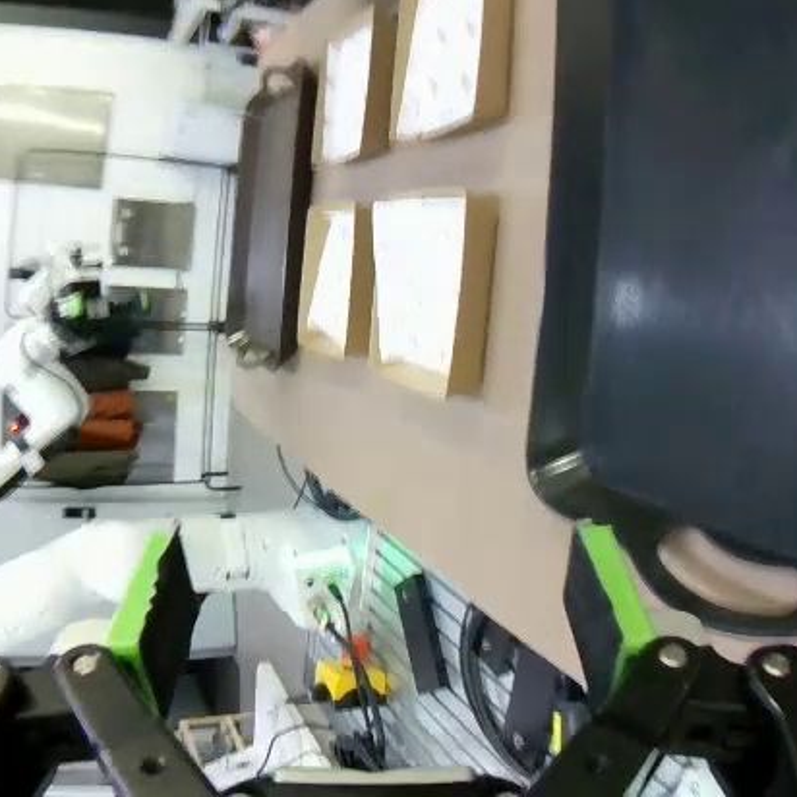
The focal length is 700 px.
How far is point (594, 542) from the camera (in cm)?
12.3
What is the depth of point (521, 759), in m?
0.63
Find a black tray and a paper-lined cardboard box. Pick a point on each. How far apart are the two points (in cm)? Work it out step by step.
Black tray: pixel (757, 366), depth: about 28.1 cm
Paper-lined cardboard box: pixel (335, 302), depth: about 68.3 cm
Gap across the image: about 21.0 cm
Depth gap = 68.3 - 28.1 = 40.2 cm
Total distance = sqrt(gap across the image^2 + depth gap^2) = sqrt(21.0^2 + 40.2^2) = 45.4 cm
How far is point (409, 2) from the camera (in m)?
0.56
